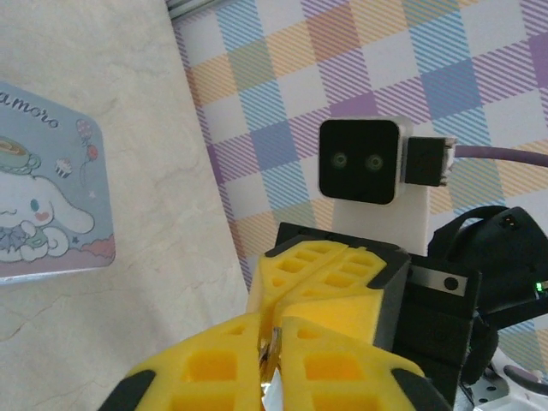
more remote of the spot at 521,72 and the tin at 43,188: spot at 521,72
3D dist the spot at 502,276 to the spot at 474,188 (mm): 510
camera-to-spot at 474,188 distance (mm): 636
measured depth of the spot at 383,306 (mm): 110
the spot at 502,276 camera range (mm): 199
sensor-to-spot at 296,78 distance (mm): 693
